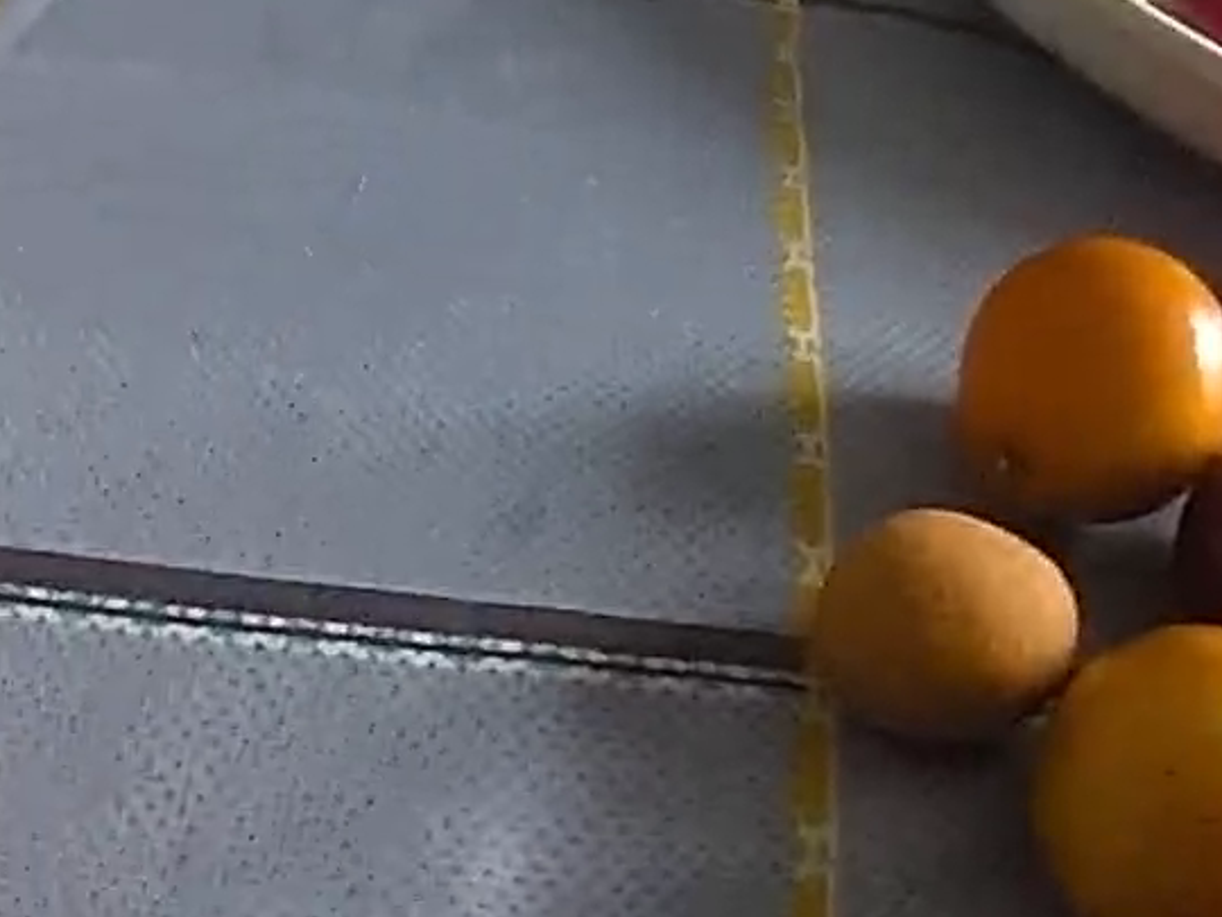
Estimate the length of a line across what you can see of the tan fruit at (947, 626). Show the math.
True span ≈ 2.5 cm
Endpoints: (898, 735), (993, 526)
Span in the image = √((993 - 898)² + (735 - 526)²) = 230 px
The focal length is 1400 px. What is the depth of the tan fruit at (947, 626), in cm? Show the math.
Depth = focal length · true span / span in the image = 1400 · 2.5 / 230 = 15.2 cm
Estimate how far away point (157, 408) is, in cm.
16.7
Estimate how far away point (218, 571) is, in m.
0.154
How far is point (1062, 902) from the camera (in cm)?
14.9
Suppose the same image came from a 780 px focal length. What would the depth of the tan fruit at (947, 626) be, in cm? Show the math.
Depth = focal length · true span / span in the image = 780 · 2.5 / 230 = 8.5 cm
